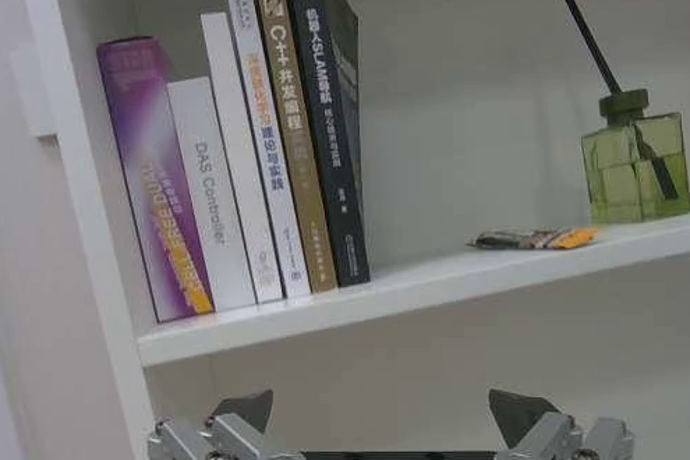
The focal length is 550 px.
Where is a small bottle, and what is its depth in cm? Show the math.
Location: (636, 162)
Edge pixels: (584, 162), (684, 150)
Size in the image = sqrt((684 - 584)**2 + (162 - 150)**2) = 101 px
True size ~ 9.0 cm
Distance = focal length * true size / size in the image = 550 * 9.0 / 101 = 49.0 cm
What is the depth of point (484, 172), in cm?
61.5
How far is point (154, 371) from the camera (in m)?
0.37
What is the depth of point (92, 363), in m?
0.58
